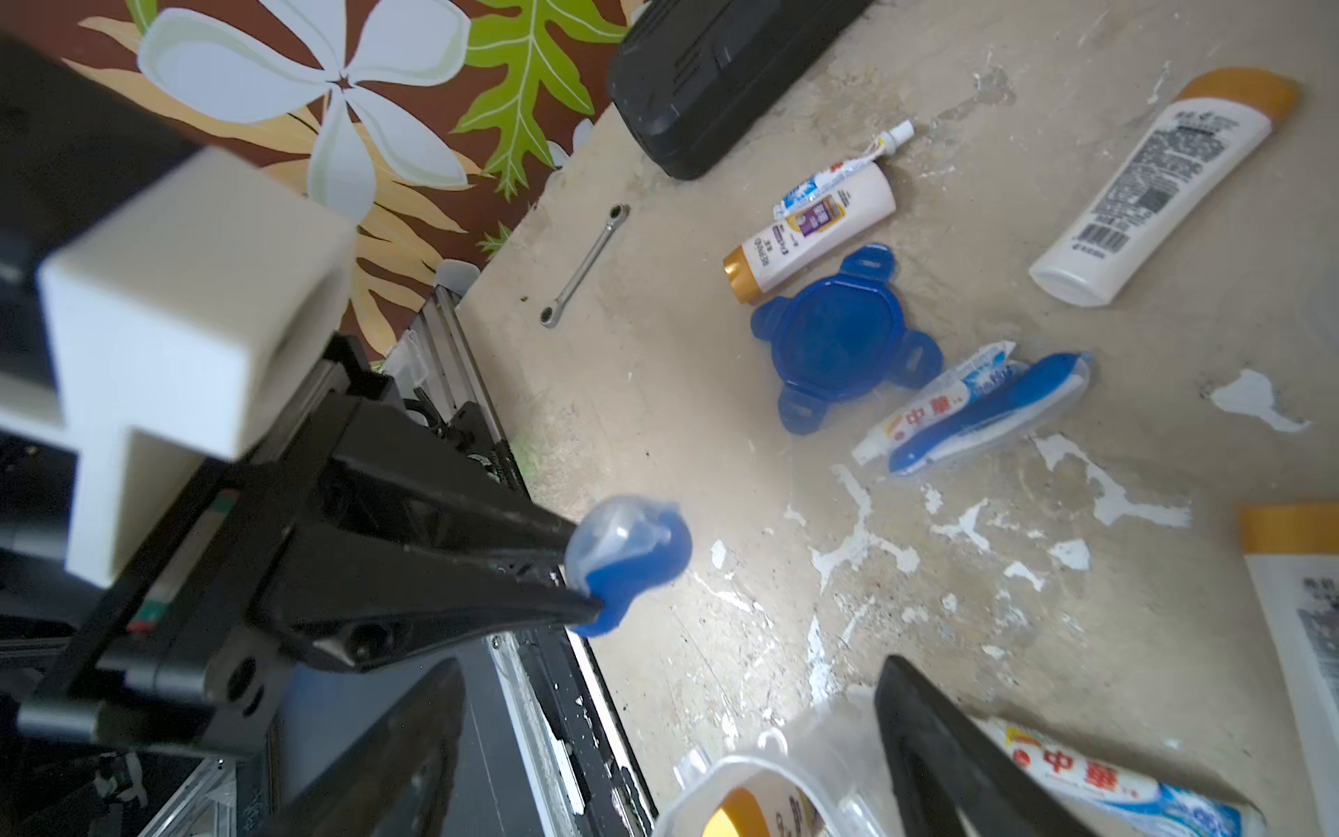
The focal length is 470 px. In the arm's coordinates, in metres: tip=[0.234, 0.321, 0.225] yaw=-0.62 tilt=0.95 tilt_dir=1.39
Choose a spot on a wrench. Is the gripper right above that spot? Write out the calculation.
Wrench: pixel (621, 210)
Going straight down, the gripper lands at: (860, 640)
Offset right in the image ~ -0.176 m
Offset up in the image ~ 0.358 m
Image right, in the arm's axes = (cos(yaw), sin(yaw)) = (cos(-0.62), sin(-0.62)) = (0.814, -0.581)
Image up, in the arm's axes = (-sin(yaw), cos(yaw)) = (0.581, 0.814)
Move = offset right * image right + offset up * image up = -0.176 * (0.814, -0.581) + 0.358 * (0.581, 0.814) = (0.065, 0.394) m
Goal = tip + move = (0.234, 0.321) + (0.065, 0.394) = (0.299, 0.715) m
Distance to move = sqrt(0.065**2 + 0.394**2) = 0.399 m
Lined up (within 0.02 m)? 0.399 >= 0.02, so no
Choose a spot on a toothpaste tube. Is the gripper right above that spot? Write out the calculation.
Toothpaste tube: pixel (816, 187)
Going straight down, the gripper lands at: (860, 640)
Offset right in the image ~ 0.010 m (as if seen from straight overhead; perspective puts the point's pixel left of the landing spot)
Offset up in the image ~ 0.282 m
Image right, in the arm's axes = (cos(yaw), sin(yaw)) = (cos(-0.62), sin(-0.62)) = (0.814, -0.581)
Image up, in the arm's axes = (-sin(yaw), cos(yaw)) = (0.581, 0.814)
Move = offset right * image right + offset up * image up = 0.010 * (0.814, -0.581) + 0.282 * (0.581, 0.814) = (0.172, 0.224) m
Goal = tip + move = (0.234, 0.321) + (0.172, 0.224) = (0.406, 0.545) m
Distance to move = sqrt(0.172**2 + 0.224**2) = 0.282 m
Lined up (within 0.02 m)? 0.282 >= 0.02, so no
